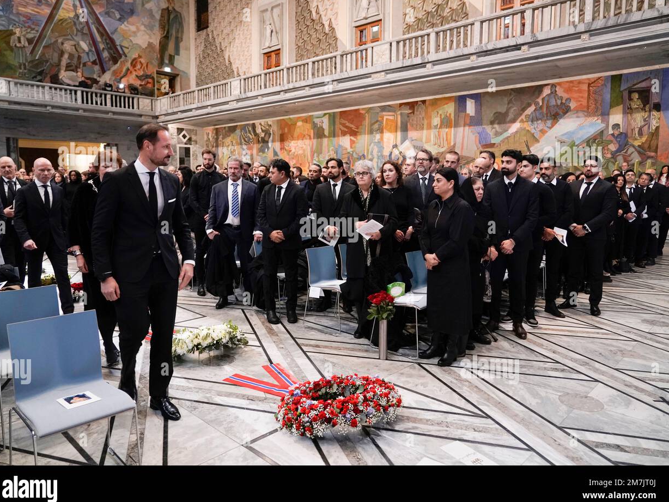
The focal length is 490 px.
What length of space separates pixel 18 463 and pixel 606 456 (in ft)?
11.1

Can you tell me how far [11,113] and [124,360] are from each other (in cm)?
2051

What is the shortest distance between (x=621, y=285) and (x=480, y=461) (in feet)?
21.7

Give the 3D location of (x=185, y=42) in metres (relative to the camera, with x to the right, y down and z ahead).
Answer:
(-7.23, -10.12, 23.96)

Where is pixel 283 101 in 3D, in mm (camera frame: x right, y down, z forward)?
(-1645, -4776, 15780)

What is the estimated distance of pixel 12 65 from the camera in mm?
19257

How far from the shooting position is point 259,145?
1874 centimetres

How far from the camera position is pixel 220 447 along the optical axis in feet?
9.71

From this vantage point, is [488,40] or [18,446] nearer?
[18,446]

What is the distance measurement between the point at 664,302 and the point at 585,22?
560cm

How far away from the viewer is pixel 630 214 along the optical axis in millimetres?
9096

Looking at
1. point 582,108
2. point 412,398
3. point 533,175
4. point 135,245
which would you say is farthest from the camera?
point 582,108

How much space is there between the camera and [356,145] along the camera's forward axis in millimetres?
15197

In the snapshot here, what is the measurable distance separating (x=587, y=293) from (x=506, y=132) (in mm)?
5611

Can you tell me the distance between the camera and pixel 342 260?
5.95 metres

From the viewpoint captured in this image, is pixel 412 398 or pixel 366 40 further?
pixel 366 40

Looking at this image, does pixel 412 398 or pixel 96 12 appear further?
pixel 96 12

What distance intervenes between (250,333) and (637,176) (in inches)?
361

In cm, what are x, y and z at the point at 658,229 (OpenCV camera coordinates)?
(676, -45, 1040)

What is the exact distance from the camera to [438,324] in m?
4.42

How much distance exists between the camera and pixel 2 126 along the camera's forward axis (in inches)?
757

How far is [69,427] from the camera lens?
2.28 m
